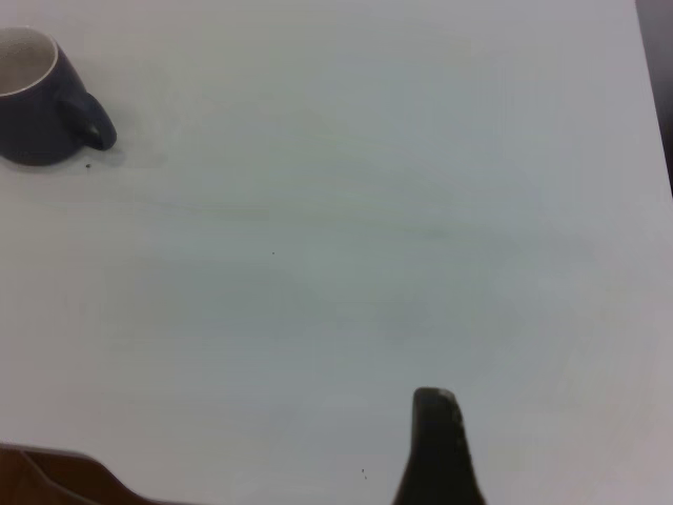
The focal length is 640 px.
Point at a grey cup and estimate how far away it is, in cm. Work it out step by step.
Location: (37, 110)
Edge pixels: (58, 44), (58, 162)
Apparent span = 162 − 44 = 118 px
Actual span ≈ 10.1 cm
Distance = focal length × actual span / apparent span = 640 × 10.1 / 118 = 54.8 cm
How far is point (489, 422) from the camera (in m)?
0.464
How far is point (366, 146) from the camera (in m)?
0.582
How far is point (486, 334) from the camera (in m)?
0.497
